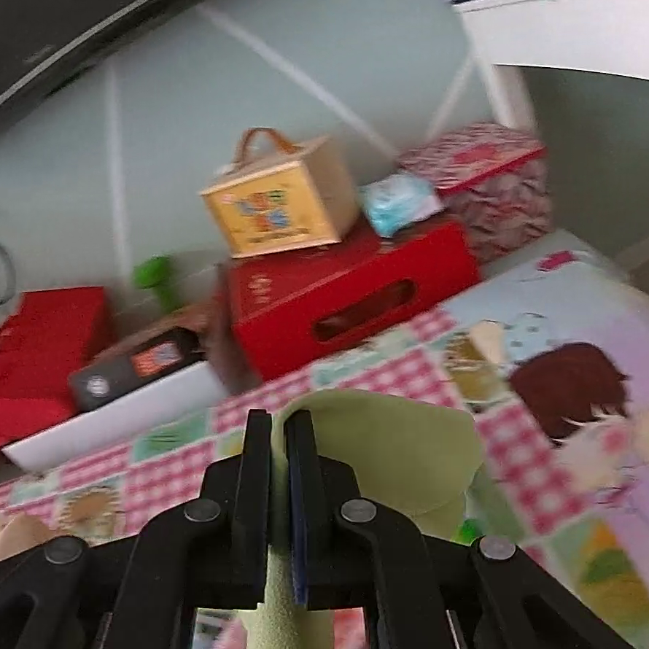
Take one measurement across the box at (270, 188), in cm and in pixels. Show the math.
Physical span ~ 22.7 cm
Opposite edges: (205, 199), (350, 176)
Span in the image = sqrt((350 - 205)**2 + (199 - 176)**2) = 147 px
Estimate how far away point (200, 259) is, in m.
0.83
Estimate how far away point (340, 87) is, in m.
0.70
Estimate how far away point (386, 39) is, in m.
0.66
